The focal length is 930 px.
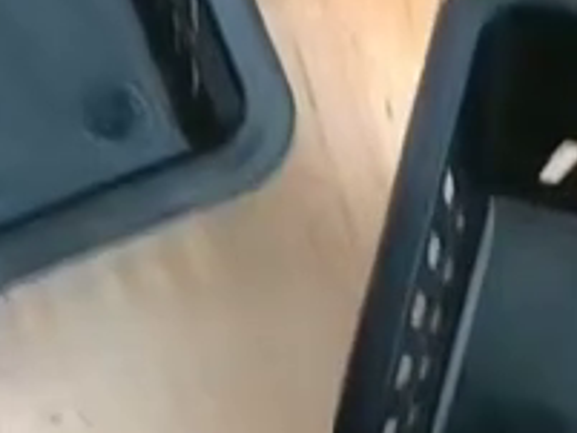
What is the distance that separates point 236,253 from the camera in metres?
0.149

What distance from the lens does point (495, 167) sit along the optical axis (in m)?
0.128

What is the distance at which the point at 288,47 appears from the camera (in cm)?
15.0

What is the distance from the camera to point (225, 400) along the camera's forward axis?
0.147 m

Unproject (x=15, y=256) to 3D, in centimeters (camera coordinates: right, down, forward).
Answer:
(-4.2, 0.7, 14.6)

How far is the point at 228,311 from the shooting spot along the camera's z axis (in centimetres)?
14.8

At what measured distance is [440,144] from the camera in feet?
0.293

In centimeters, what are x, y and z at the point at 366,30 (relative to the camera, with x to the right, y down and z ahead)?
(1.2, -2.9, 15.0)

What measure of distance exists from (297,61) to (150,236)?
0.118ft

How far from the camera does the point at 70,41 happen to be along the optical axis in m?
0.151

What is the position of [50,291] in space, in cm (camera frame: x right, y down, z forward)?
(-3.8, 1.2, 15.0)

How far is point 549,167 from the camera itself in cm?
12.4

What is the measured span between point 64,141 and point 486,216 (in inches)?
2.61

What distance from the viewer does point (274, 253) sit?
148mm

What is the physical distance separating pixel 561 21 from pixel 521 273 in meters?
0.055
